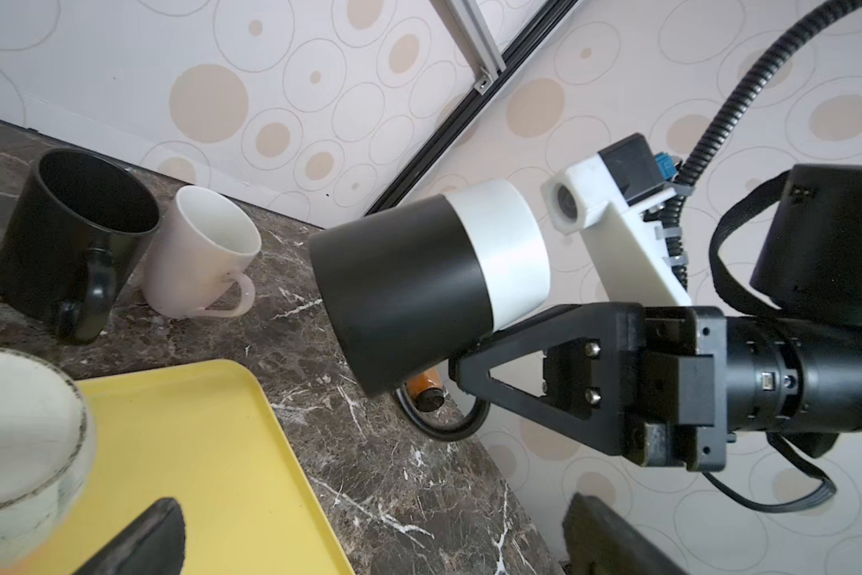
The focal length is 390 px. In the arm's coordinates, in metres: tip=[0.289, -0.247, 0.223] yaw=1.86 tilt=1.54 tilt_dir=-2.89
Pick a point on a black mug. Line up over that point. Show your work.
Black mug: pixel (83, 223)
Spot straight below the gripper: below the picture
Offset right in the picture ≈ -0.143 m
Offset up in the picture ≈ 0.185 m
Picture right, in the arm's axes = (cos(yaw), sin(yaw)) = (cos(1.86), sin(1.86)) = (-0.285, 0.958)
Picture up, in the arm's axes = (-sin(yaw), cos(yaw)) = (-0.958, -0.285)
Move = offset right × picture right + offset up × picture up = -0.143 × (-0.285, 0.958) + 0.185 × (-0.958, -0.285) = (-0.136, -0.190) m
New position = tip + move = (0.289, -0.247) + (-0.136, -0.190) = (0.153, -0.437) m
Length of the move = √((-0.136)² + (-0.190)²) = 0.234 m
Lined up before moving (within 0.02 m)? 0.234 ≥ 0.02, so no
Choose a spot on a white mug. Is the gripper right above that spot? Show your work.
White mug: pixel (205, 244)
Spot straight below the gripper: below the picture
Offset right in the picture ≈ -0.082 m
Offset up in the picture ≈ 0.244 m
Picture right, in the arm's axes = (cos(yaw), sin(yaw)) = (cos(1.86), sin(1.86)) = (-0.285, 0.958)
Picture up, in the arm's axes = (-sin(yaw), cos(yaw)) = (-0.958, -0.285)
Move = offset right × picture right + offset up × picture up = -0.082 × (-0.285, 0.958) + 0.244 × (-0.958, -0.285) = (-0.210, -0.148) m
New position = tip + move = (0.289, -0.247) + (-0.210, -0.148) = (0.079, -0.395) m
Length of the move = √((-0.210)² + (-0.148)²) = 0.257 m
Lined up (within 0.02 m)? 0.257 ≥ 0.02, so no
